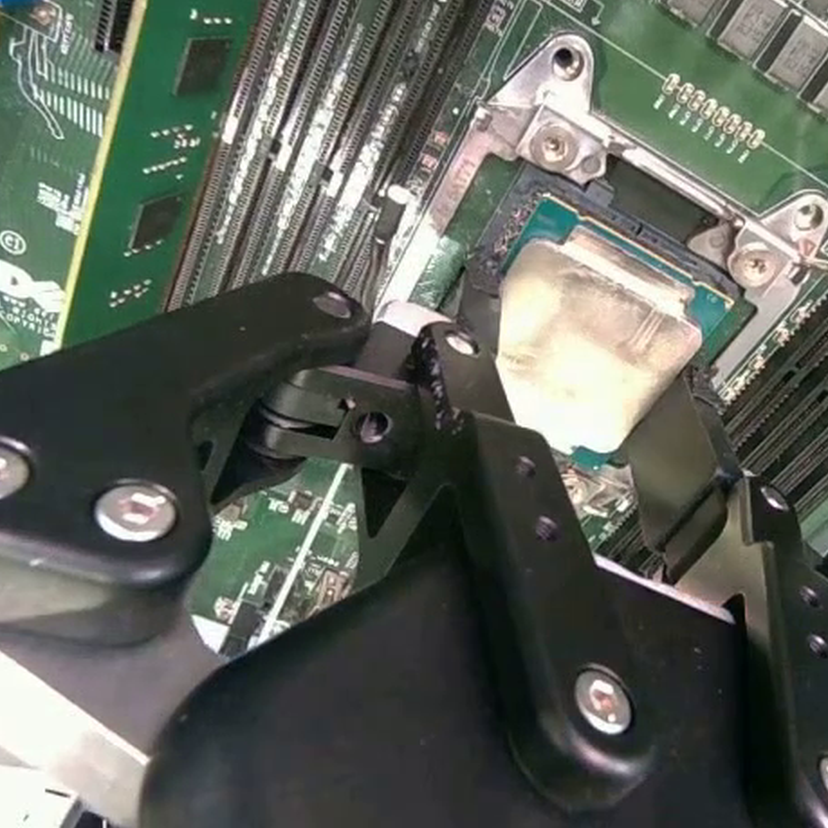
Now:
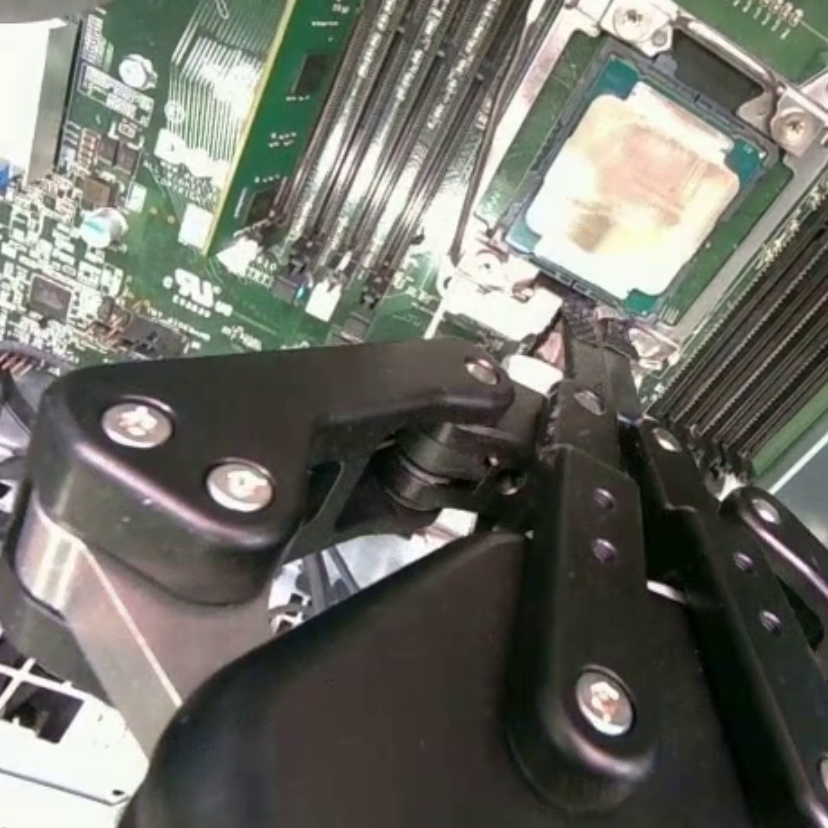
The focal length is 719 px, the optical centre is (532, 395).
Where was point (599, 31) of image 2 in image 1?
[516, 156]
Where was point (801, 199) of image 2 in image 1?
[767, 335]
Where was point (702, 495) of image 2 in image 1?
on the gripper
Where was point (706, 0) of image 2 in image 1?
[646, 119]
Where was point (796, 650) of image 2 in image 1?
on the gripper
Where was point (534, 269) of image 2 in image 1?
hidden
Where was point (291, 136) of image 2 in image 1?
[143, 285]
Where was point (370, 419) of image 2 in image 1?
on the gripper
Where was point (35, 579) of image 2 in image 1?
out of view
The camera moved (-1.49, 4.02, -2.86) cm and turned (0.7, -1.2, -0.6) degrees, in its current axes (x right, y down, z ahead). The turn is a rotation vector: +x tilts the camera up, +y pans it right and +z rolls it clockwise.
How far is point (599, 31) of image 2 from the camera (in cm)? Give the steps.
Same point in image 1: (516, 156)
Lens distortion: small
Without the rotation = (516, 156) rotated by (-0.7, 1.2, 0.6) degrees = (534, 166)
Shift in y = 166 - 31 = 135 px
Pixels from centre = 166 - 395 = -229 px
Depth = (focal length * move down - pixels from centre * move ahead) / shift = (719 * 4.02 - (-229) * (-2.86)) / 135 = (2890.38 - 654.94) / 135 = 2235.44 / 135 = 16.6 cm
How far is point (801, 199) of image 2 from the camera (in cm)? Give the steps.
Same point in image 1: (767, 335)
Lens distortion: small
Without the rotation = (767, 335) rotated by (-0.7, 1.2, 0.6) degrees = (784, 346)
Shift in y = 346 - 199 = 147 px
Pixels from centre = 346 - 395 = -49 px
Depth = (focal length * move down - pixels from centre * move ahead) / shift = (719 * 4.02 - (-49) * (-2.86)) / 147 = (2890.38 - 140.14) / 147 = 2750.24 / 147 = 18.7 cm
